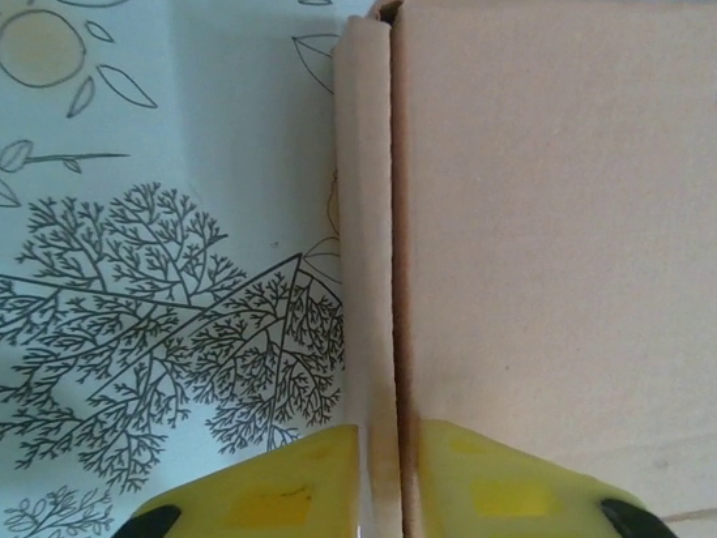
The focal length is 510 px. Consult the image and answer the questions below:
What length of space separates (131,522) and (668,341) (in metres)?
0.110

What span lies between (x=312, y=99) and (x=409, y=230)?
0.129 ft

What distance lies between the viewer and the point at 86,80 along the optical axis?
0.087 m

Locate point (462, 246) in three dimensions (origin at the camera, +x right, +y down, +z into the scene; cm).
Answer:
(2.0, -0.4, 9.6)

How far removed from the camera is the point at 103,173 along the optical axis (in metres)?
0.091

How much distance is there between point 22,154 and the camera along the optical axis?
0.277ft

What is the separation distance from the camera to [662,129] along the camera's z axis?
0.101 metres

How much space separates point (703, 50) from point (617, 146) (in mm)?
27

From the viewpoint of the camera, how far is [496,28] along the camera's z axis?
0.089 meters

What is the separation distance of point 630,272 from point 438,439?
0.190 feet

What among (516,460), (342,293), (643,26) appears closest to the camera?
(516,460)

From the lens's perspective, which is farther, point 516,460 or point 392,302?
point 392,302

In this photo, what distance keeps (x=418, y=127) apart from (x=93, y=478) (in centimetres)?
9.0

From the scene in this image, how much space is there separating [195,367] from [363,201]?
5.0 centimetres

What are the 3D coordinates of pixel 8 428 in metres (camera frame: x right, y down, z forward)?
(-0.061, 0.028, 0.091)

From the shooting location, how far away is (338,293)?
123 mm

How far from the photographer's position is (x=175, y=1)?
0.303 ft

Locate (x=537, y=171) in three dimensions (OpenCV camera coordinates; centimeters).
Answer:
(3.5, -1.9, 9.7)

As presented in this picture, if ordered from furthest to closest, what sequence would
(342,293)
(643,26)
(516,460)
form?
1. (342,293)
2. (643,26)
3. (516,460)

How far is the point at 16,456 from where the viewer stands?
0.302 ft

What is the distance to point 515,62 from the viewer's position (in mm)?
91

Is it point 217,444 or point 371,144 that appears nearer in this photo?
point 371,144

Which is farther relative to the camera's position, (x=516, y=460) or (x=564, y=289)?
(x=564, y=289)
